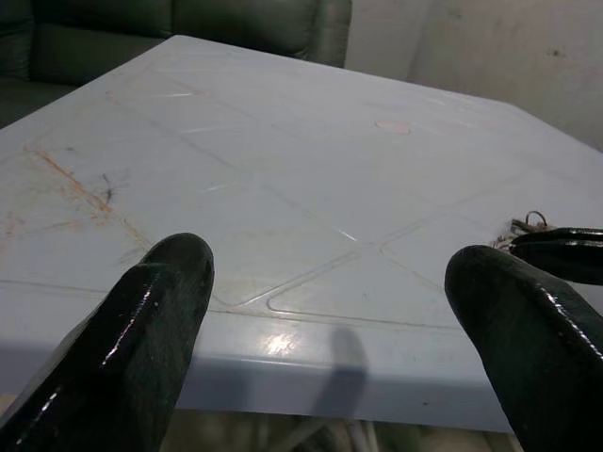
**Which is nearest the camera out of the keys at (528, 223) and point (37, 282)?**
Point (37, 282).

